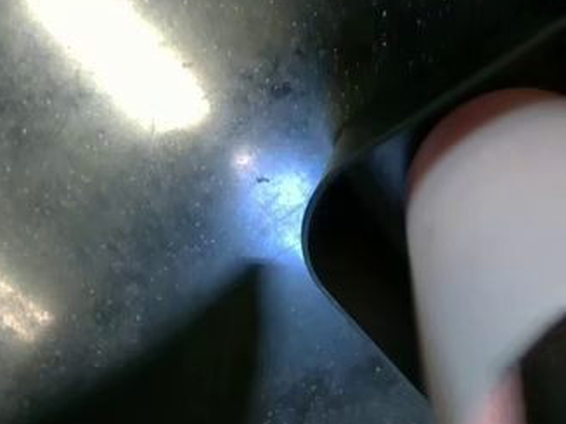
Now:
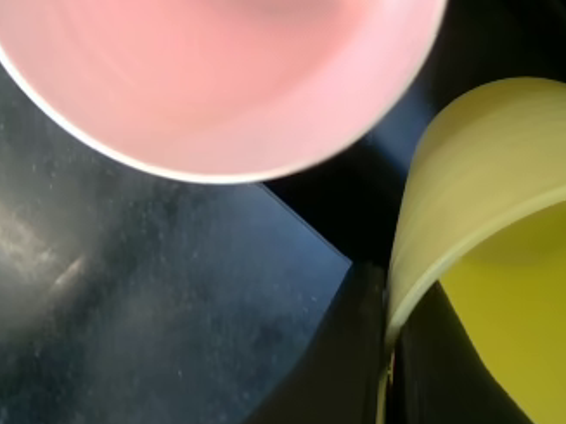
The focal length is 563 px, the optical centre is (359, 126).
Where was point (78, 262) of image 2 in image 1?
out of view
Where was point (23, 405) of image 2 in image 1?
out of view
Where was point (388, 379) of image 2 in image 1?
on the gripper
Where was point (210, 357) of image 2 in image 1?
out of view
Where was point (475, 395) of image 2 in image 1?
on the gripper
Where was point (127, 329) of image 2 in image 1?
out of view
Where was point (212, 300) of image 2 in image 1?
out of view
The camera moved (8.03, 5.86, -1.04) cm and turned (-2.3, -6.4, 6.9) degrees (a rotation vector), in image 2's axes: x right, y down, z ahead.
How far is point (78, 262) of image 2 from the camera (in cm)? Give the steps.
Same point in image 1: out of view, so can't triangulate
Estimated depth ~ 20.3 cm
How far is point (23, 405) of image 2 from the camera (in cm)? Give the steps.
Same point in image 1: out of view, so can't triangulate
Estimated depth ~ 22.4 cm
